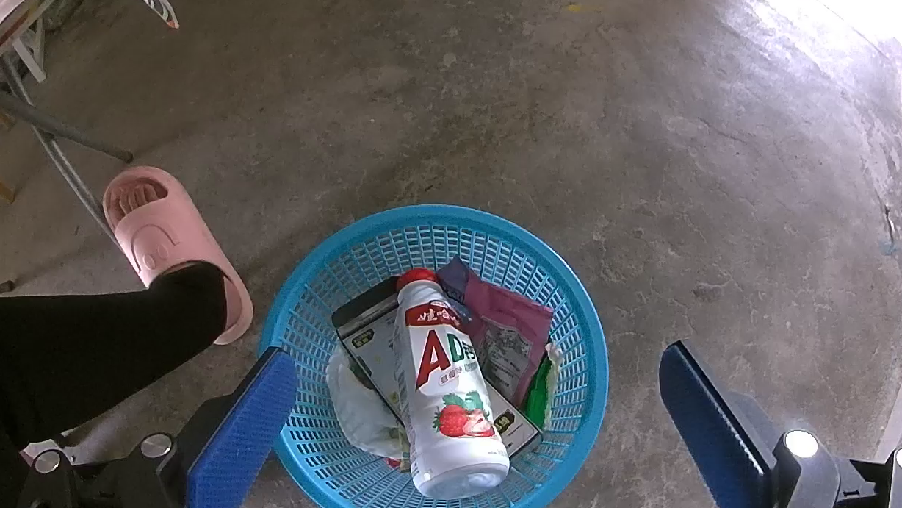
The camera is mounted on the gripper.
Q: If someone accidentally deleted half the image and the pink slipper vanished, which half went, left or right?
[A] left
[B] right
A: A
Q: Suppose the picture is mirrored left-to-right. Is the pink slipper then to the left or right of the white strawberry-drink bottle at [447, 394]?
[A] left
[B] right
A: B
Q: If the lens is focused on the white strawberry-drink bottle at [447, 394], should I tell the photographer to turn the focus farther or nearer to sharpen the pink slipper?
[A] nearer
[B] farther
A: B
